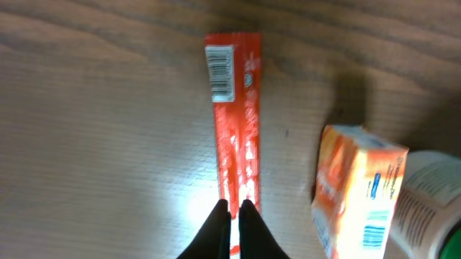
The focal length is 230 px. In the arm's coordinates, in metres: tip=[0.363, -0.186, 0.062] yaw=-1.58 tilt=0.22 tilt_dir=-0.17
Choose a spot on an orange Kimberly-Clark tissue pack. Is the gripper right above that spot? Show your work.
Orange Kimberly-Clark tissue pack: at (361, 167)
Going straight down, the gripper lands at: (227, 160)
Error right in the picture ~ 0.064 m
Error up in the picture ~ 0.012 m (measured parallel to the ground, though from here the point appears below the landing spot)
Picture right, in the arm's axes = (cos(yaw), sin(yaw)) = (cos(-1.58), sin(-1.58)) = (-0.009, -1.000)
Picture up, in the arm's axes = (-sin(yaw), cos(yaw)) = (1.000, -0.009)
Move = error right * picture right + error up * picture up = 0.064 * (-0.009, -1.000) + 0.012 * (1.000, -0.009) = (0.011, -0.064) m
Goal = tip + move = (0.363, -0.186) + (0.011, -0.064) = (0.374, -0.250) m
Distance to move = sqrt(0.011**2 + (-0.064)**2) = 0.065 m
Lined up (within 0.02 m)? 0.065 >= 0.02, so no
